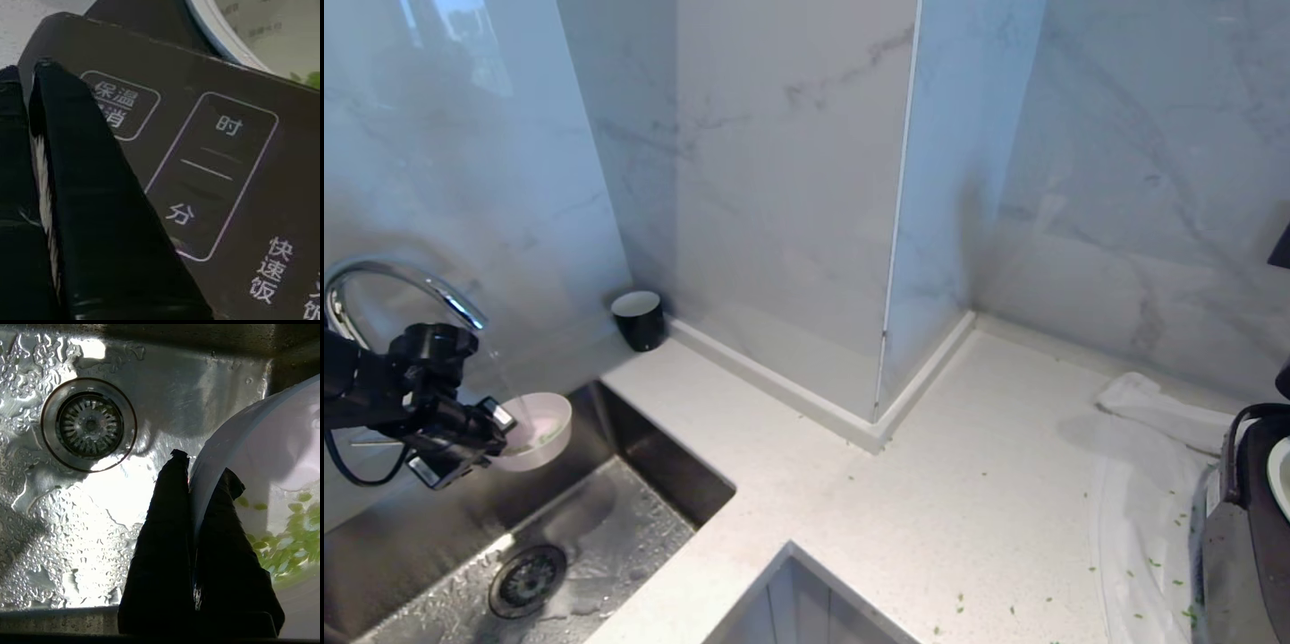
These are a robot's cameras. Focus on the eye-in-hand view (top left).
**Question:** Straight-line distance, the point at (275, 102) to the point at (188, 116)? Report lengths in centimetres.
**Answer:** 2.2 centimetres.

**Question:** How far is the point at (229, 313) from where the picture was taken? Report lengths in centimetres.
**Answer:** 14.8 centimetres.

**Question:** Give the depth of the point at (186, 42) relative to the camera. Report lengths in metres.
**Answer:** 0.259 metres.

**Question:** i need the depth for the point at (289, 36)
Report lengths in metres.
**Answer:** 0.402 metres.

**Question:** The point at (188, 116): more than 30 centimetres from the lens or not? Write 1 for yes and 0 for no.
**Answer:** 0

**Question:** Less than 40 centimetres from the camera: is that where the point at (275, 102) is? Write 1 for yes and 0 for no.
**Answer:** 1

